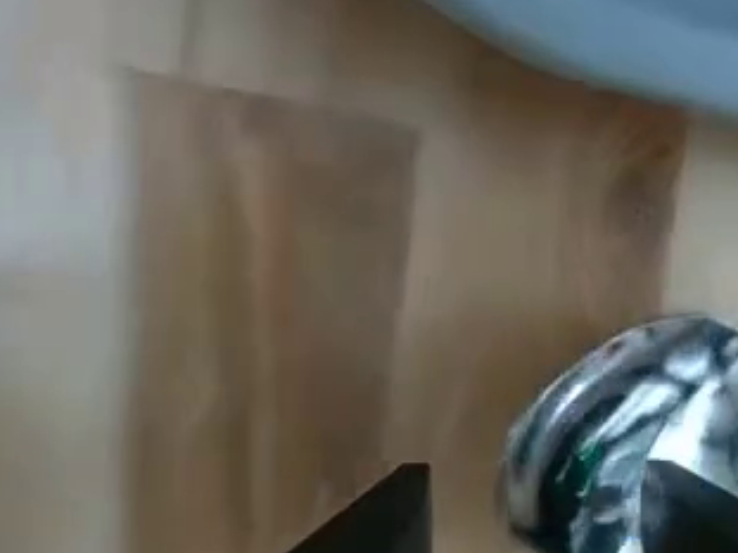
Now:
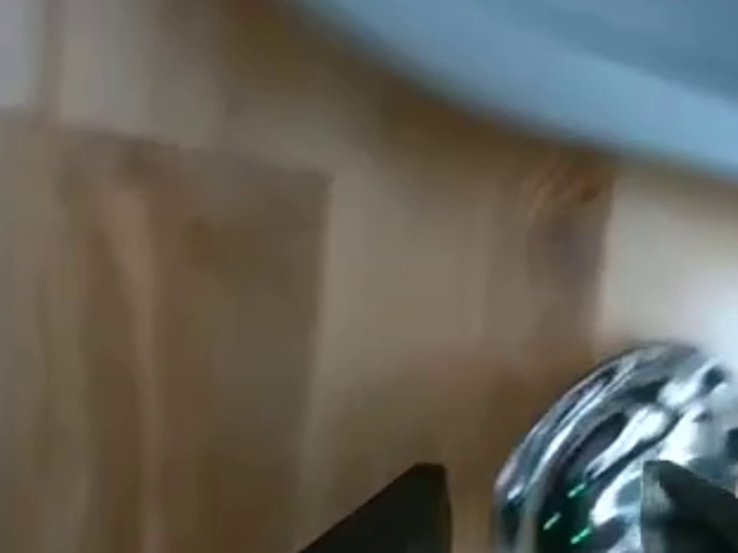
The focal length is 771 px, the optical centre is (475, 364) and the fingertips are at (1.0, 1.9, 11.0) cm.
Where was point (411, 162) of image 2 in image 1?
[493, 116]
